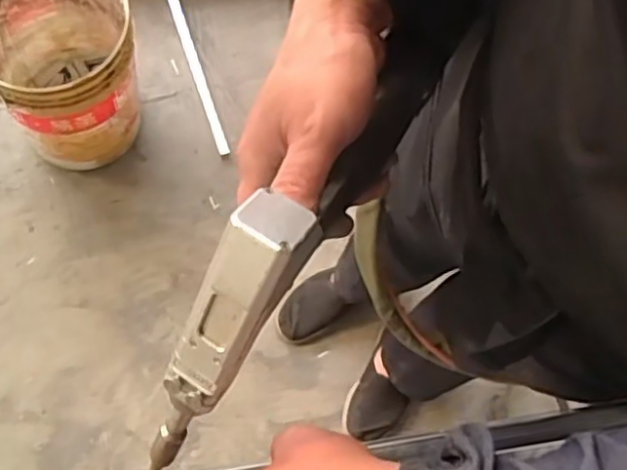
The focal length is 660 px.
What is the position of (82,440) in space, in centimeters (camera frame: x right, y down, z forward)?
(-45.2, 40.0, 122.7)

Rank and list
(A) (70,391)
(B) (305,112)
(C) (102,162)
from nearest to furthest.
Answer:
(B) (305,112) < (A) (70,391) < (C) (102,162)

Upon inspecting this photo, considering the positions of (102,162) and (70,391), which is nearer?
(70,391)

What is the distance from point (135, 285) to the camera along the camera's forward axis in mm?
1334

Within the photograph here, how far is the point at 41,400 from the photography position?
1235 millimetres

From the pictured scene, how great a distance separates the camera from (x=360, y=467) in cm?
39.4

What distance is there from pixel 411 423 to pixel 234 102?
78.0cm

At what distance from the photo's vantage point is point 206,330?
34.1 cm

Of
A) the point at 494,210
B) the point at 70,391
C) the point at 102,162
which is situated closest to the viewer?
the point at 494,210

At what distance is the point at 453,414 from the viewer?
1.319m

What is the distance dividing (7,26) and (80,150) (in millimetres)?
272

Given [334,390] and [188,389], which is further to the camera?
[334,390]

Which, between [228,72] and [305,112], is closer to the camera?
[305,112]

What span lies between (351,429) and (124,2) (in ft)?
2.946

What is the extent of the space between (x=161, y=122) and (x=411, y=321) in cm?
76.3

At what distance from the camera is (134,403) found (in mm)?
1270

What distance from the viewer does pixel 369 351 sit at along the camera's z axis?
4.461 feet

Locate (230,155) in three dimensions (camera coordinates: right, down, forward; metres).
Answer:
(-0.186, -0.172, 1.426)

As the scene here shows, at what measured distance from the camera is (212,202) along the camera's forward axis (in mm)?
1408

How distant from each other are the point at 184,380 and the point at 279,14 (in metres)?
1.333

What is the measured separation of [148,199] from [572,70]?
3.814ft

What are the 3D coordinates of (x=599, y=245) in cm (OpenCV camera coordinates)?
(12.8, 0.5, 32.6)

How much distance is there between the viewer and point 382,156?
1.321 ft
